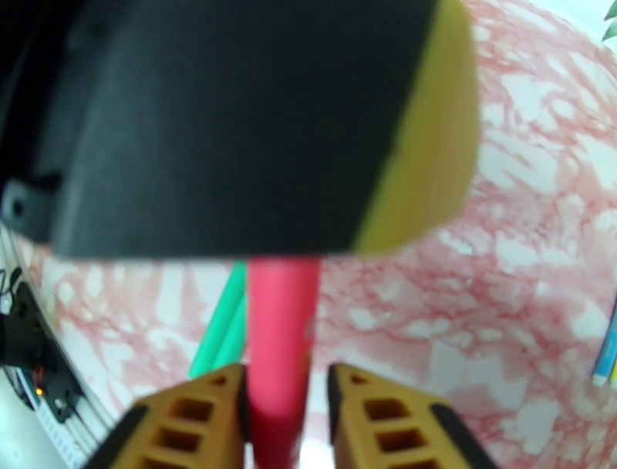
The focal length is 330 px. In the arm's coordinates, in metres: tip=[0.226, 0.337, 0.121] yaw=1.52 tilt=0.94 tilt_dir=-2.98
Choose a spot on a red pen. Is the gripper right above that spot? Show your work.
Red pen: at (281, 324)
Where the gripper would land: (299, 383)
Gap right in the picture ≈ 0.005 m (as if seen from straight overhead; perspective puts the point's pixel left of the landing spot)
Gap up in the picture ≈ 0.014 m
Picture right, in the arm's axes = (cos(yaw), sin(yaw)) = (cos(1.52), sin(1.52)) = (0.051, 0.999)
Picture up, in the arm's axes = (-sin(yaw), cos(yaw)) = (-0.999, 0.051)
Move = gap right · picture right + gap up · picture up = 0.005 · (0.051, 0.999) + 0.014 · (-0.999, 0.051) = (-0.014, 0.006) m
Target = tip + move = (0.226, 0.337) + (-0.014, 0.006) = (0.212, 0.343) m
Distance to move = √((-0.014)² + 0.006²) = 0.015 m
Lined up (within 0.02 m)? 0.015 < 0.02, so yes
